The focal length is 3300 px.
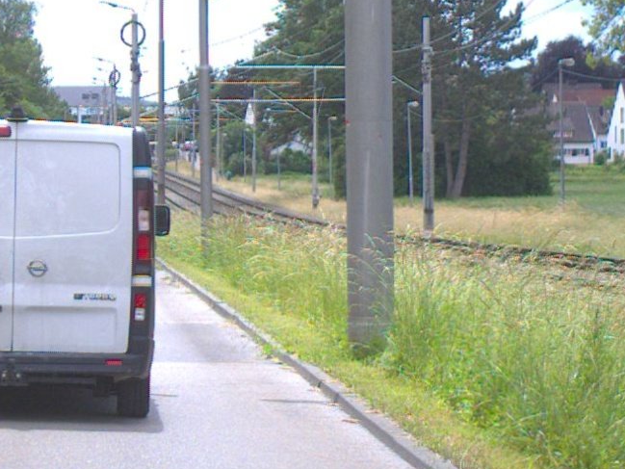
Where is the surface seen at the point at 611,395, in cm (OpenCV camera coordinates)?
(155, 83, 1723)

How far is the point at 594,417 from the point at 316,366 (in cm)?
1272

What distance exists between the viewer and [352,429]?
21767 mm

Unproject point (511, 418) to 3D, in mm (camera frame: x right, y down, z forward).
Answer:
(1208, 1110, 20167)

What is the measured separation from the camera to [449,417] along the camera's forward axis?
70.2 ft

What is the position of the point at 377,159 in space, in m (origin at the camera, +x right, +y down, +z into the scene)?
(0.56, -0.65, 28.70)

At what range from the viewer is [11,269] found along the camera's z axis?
20450 millimetres

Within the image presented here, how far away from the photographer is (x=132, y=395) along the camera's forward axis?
21.1 metres

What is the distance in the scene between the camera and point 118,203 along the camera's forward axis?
67.5 feet

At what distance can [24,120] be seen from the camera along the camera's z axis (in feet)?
67.6

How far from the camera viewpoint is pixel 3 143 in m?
20.5

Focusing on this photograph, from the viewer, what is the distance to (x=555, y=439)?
1808cm

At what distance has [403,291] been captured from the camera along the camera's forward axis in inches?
1127
